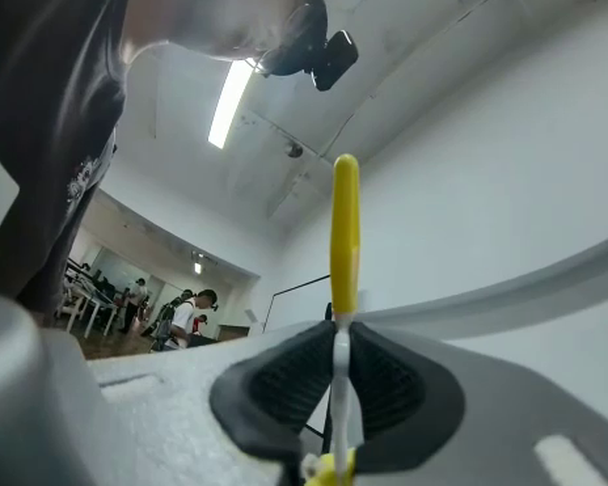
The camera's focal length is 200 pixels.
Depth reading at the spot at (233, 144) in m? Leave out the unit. 2.66
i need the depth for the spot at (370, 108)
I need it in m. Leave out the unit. 1.63
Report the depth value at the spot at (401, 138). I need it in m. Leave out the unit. 1.65
